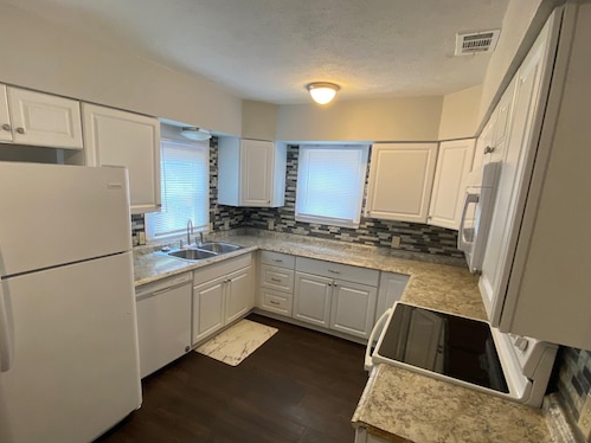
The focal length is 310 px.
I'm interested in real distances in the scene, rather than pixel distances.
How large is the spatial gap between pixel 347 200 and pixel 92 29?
2654mm

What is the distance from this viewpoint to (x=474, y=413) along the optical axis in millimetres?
1080

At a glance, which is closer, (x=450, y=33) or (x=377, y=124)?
(x=450, y=33)

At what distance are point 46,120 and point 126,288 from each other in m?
1.07

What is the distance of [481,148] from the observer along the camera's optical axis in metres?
2.09

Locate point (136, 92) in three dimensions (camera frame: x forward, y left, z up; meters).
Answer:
(2.31, 1.16, 0.92)

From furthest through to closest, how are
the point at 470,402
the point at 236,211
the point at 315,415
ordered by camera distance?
the point at 236,211, the point at 315,415, the point at 470,402

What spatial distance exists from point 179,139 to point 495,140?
2712mm

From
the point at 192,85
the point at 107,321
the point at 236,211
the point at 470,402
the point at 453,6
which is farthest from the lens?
the point at 236,211

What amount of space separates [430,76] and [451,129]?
0.58 meters

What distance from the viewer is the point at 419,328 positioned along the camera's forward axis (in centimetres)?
169

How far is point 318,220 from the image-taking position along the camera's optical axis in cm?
379

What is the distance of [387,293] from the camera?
9.49ft

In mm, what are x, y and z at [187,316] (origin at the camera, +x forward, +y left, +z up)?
(2611, 938, -838)

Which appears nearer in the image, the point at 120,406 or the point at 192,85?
the point at 120,406

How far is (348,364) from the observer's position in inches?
109

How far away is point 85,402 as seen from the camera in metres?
1.67

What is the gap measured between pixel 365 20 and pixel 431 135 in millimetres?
1567

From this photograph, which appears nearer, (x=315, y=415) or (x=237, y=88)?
(x=315, y=415)

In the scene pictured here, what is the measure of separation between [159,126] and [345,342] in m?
2.67

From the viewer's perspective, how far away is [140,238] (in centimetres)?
283

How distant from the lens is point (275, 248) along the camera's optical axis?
342 centimetres

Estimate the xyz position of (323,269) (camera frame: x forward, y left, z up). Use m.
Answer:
(3.18, -0.29, -0.51)
